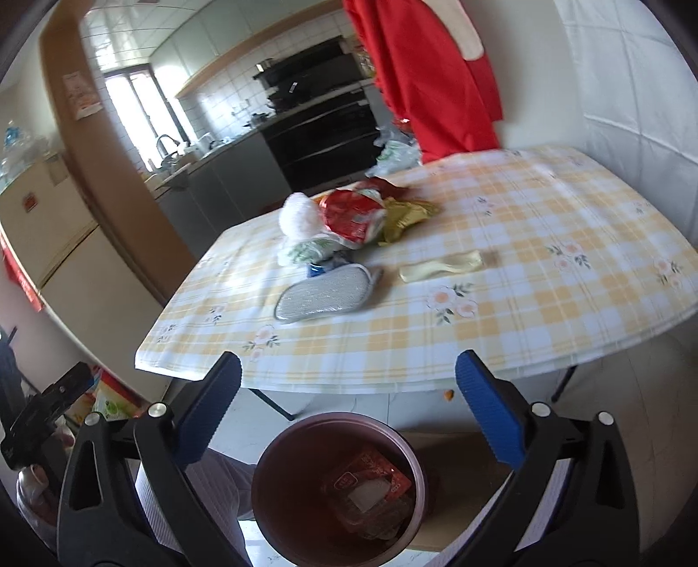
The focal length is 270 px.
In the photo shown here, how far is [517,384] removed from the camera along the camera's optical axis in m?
0.613

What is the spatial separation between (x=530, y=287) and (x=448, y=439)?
417 millimetres

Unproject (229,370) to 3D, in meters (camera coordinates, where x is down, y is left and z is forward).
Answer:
(0.037, 0.049, 0.097)

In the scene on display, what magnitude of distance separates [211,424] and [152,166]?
2.637m

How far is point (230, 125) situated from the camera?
2.351 meters

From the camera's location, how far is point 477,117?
0.526m

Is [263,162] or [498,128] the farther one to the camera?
[263,162]

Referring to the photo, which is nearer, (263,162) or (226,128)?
(263,162)

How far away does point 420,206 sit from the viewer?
47.6 centimetres

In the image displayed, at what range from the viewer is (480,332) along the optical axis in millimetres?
269

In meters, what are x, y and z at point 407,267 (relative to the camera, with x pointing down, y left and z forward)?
(-0.018, -0.081, 0.374)

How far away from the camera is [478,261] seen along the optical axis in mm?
330

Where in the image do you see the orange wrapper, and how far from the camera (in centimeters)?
(371, 489), 38.1 centimeters

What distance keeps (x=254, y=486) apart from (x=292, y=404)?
1.848ft

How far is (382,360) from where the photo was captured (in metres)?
0.294

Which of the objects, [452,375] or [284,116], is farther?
[284,116]

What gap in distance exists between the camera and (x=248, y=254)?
0.662m

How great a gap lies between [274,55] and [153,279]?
7.457 ft
